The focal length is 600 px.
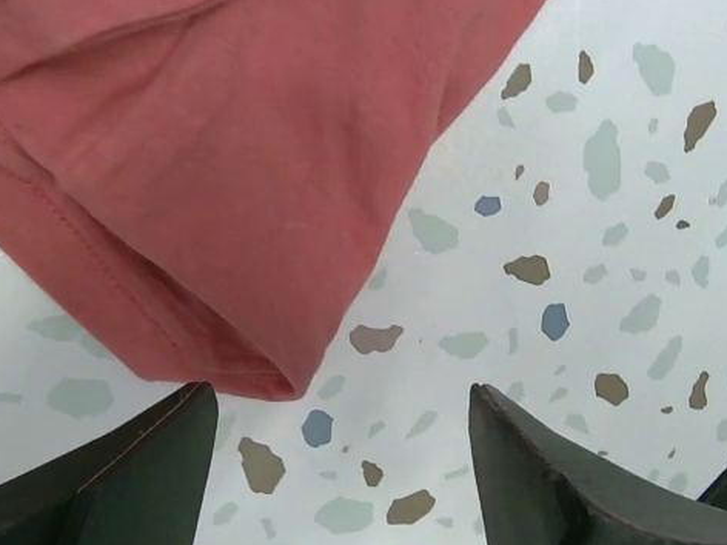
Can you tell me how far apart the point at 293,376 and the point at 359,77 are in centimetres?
9.6

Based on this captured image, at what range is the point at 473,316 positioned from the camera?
224mm

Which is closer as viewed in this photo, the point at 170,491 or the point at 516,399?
the point at 170,491

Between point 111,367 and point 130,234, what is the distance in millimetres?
51

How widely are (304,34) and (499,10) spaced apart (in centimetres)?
5.9

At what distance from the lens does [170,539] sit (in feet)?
0.367

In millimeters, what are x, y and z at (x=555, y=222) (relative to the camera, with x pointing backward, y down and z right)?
(-220, -18, 70)

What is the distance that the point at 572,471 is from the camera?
0.287ft

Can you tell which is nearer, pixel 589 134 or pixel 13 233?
pixel 13 233

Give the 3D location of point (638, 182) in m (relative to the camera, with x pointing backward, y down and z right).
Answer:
(-0.223, -0.034, 0.103)

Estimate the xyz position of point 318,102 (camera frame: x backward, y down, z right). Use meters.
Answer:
(-0.175, -0.049, -0.013)

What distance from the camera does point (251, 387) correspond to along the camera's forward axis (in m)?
0.203

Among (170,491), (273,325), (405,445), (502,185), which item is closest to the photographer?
(170,491)

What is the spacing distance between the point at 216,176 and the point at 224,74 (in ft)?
0.090

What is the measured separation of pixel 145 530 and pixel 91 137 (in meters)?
0.110

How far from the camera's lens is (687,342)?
0.827 feet

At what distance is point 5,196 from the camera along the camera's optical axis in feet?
0.567

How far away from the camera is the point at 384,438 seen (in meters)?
0.231

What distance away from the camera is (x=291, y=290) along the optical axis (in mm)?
187

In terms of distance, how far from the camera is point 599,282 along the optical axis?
0.232m

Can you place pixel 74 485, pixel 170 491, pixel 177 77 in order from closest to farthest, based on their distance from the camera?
pixel 74 485 < pixel 170 491 < pixel 177 77

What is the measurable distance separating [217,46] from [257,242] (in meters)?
0.055

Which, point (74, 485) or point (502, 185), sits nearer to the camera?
point (74, 485)
